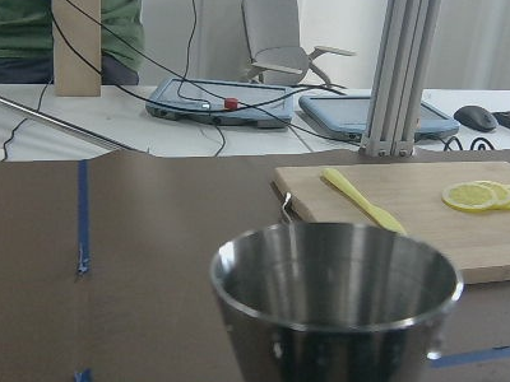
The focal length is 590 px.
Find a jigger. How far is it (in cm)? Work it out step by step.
Location: (307, 353)
Edge pixels: (231, 338), (439, 338)
Size in the image = 439 − 231 = 208 px
True size ≈ 6.9 cm
Distance from the camera = focal length × true size ÷ size in the image = 590 × 6.9 ÷ 208 = 19.6 cm
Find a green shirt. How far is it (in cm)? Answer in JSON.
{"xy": [15, 31], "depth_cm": 148.1}
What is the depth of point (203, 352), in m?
0.416
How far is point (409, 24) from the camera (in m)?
0.735
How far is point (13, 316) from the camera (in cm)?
43.2
